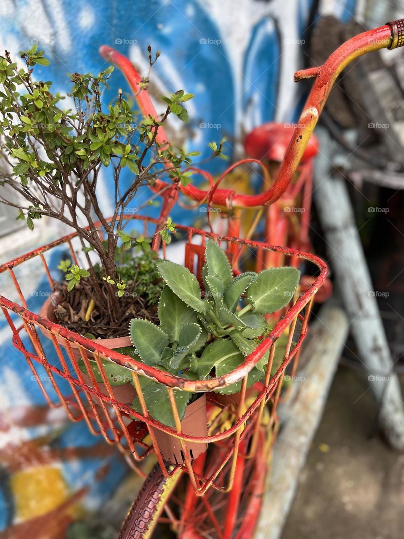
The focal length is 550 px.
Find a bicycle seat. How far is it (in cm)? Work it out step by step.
Position in the image: (275, 142)
Opposite edges: (244, 140), (317, 144)
Size in pixels = √((317 - 244)² + (144 - 140)²) = 73 px
Actual size ≈ 18.9 cm
Distance from the camera = focal length · actual size / size in pixels = 550 · 18.9 / 73 = 142.4 cm
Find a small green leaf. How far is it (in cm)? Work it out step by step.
Position in the image: (147, 340)
Opposite edges: (136, 318), (159, 361)
Size in pixels = √((159 - 136)² + (361 - 318)²) = 49 px
Actual size ≈ 6.1 cm
Distance from the camera = focal length · actual size / size in pixels = 550 · 6.1 / 49 = 68.5 cm
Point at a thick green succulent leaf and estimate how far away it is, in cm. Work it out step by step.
Position in the image: (223, 364)
Opposite edges: (202, 353), (257, 380)
Size in pixels = √((257 - 202)² + (380 - 353)²) = 61 px
Actual size ≈ 7.5 cm
Distance from the camera = focal length · actual size / size in pixels = 550 · 7.5 / 61 = 67.6 cm
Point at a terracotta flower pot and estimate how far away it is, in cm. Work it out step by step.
Position in the image: (109, 343)
Opposite edges: (44, 302), (133, 398)
Size in pixels = √((133 - 44)² + (398 - 302)²) = 131 px
Actual size ≈ 16.7 cm
Distance from the camera = focal length · actual size / size in pixels = 550 · 16.7 / 131 = 70.1 cm
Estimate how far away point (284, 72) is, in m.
1.88
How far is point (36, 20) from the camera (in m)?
0.92
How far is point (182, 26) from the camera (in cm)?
126.5
